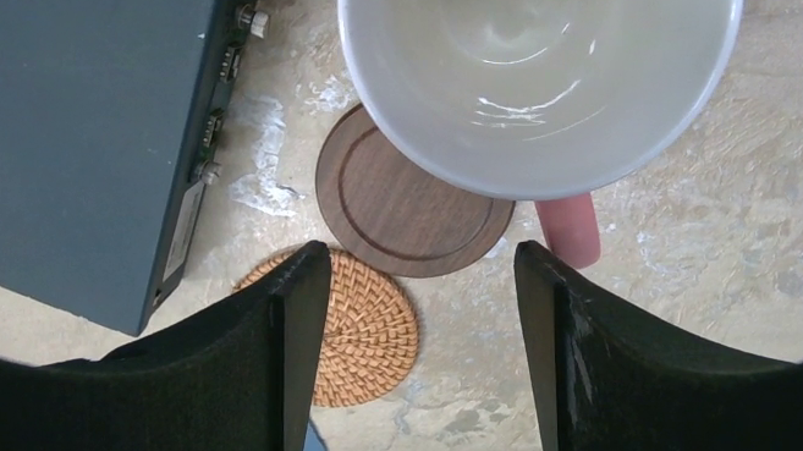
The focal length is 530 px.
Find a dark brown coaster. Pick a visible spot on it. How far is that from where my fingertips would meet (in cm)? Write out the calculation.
Where the fingertips would meet: pixel (422, 250), depth ≈ 15.0 cm
Dark brown coaster: pixel (412, 224), depth ≈ 24.6 cm
Ahead = object depth - fingertip depth = 24.6 - 15.0 = 9.6 cm
Right of the fingertips ≈ -0.6 cm
Down from the fingertips ≈ -0.2 cm
Distance = √(ahead² + right² + down²) = √(9.6² + (-0.6)² + (-0.2)²) = 9.6 cm
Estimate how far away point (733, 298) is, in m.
0.25
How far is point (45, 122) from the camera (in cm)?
19.7
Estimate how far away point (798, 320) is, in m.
0.26
